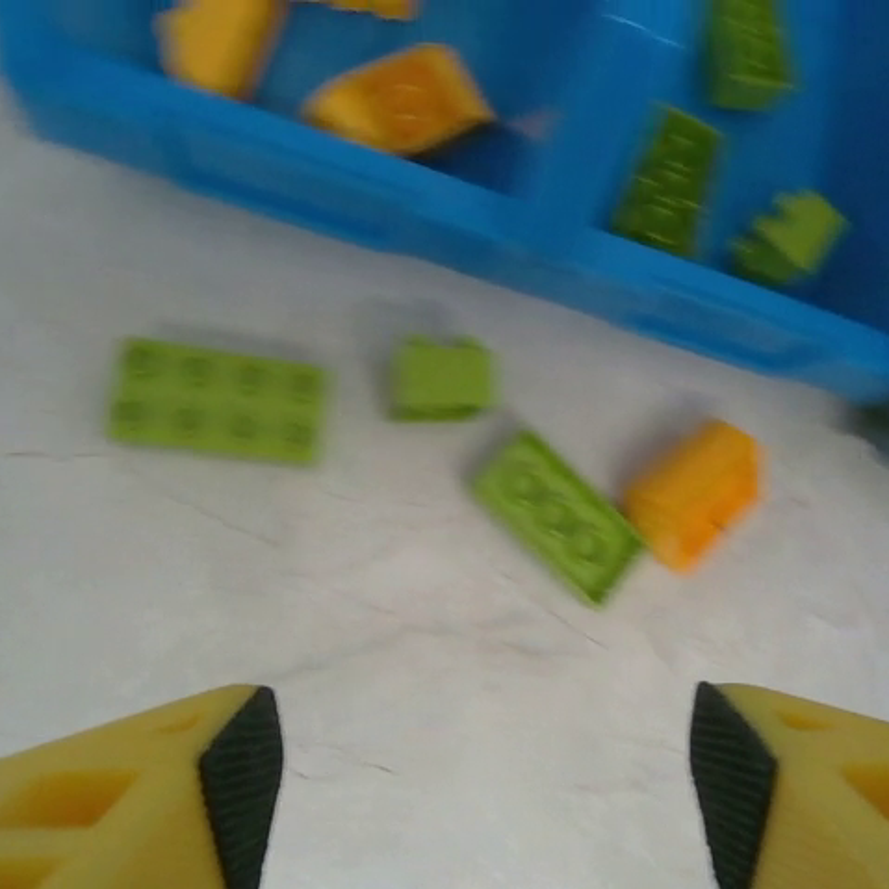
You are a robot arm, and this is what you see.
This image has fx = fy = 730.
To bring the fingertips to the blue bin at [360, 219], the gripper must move 1 inch to the left, 1 inch up and 7 inches forward.
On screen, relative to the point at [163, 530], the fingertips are lower.
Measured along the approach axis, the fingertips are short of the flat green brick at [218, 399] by 5 inches.
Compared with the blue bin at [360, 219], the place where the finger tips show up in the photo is lower.
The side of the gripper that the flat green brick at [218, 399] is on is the left.
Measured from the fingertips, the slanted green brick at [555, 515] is 7 inches away.
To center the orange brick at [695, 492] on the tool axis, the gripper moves 3 inches right and 2 inches down.
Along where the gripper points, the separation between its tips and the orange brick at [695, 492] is 6 inches.
